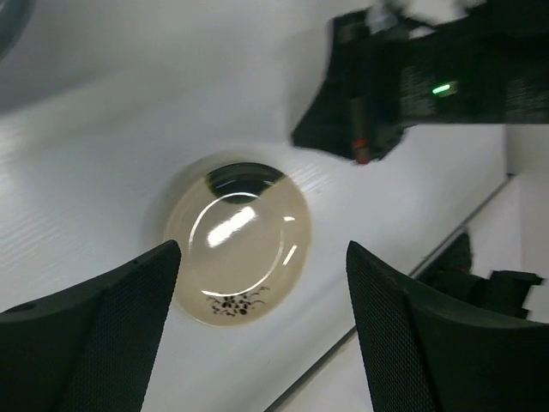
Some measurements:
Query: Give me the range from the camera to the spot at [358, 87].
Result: ~21.9 centimetres
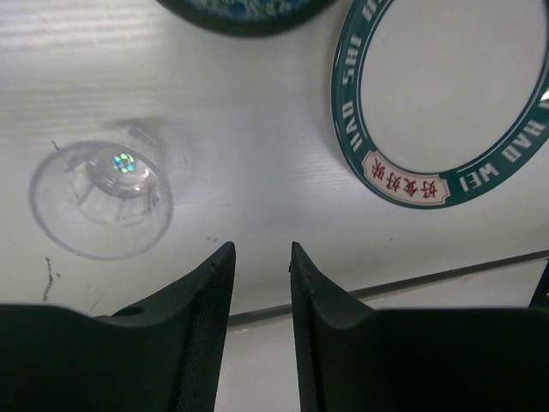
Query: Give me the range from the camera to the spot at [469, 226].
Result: ~32.0 centimetres
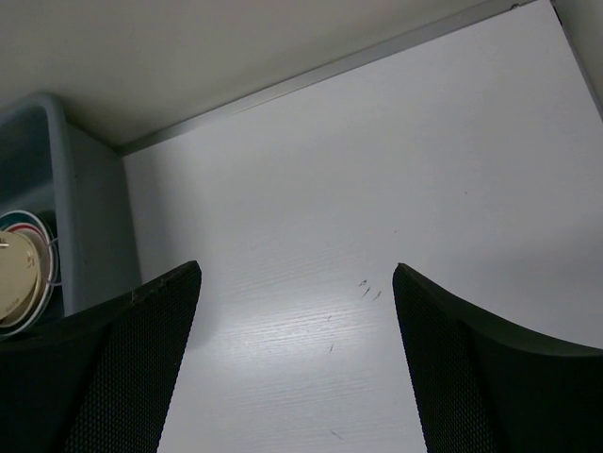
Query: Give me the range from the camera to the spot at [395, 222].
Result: ~45.1 centimetres
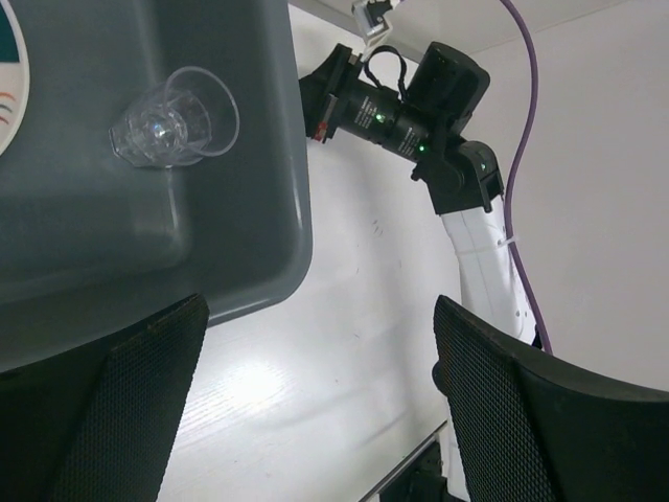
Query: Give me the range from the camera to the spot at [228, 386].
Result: ~43.7 centimetres
